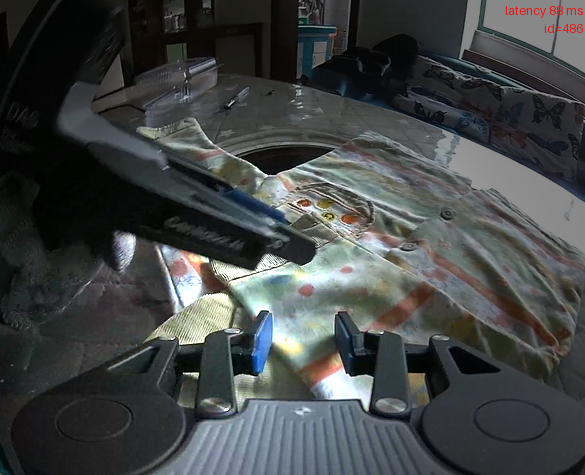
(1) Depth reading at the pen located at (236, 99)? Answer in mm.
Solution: about 511 millimeters
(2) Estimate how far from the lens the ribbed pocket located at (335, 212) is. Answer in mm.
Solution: about 272 millimeters
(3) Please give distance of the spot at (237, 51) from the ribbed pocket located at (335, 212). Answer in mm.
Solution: about 2987 millimeters
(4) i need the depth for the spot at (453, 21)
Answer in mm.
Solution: about 1349 millimeters
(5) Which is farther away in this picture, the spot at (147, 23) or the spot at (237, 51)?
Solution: the spot at (147, 23)
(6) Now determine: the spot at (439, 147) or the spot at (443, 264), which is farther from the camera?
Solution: the spot at (439, 147)
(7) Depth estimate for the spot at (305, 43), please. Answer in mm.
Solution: about 2836 millimeters
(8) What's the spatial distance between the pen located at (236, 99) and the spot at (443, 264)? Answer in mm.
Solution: about 464 millimeters
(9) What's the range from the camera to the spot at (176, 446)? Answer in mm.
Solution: about 41 millimeters
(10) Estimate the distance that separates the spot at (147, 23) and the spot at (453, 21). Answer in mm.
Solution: about 3987 millimeters
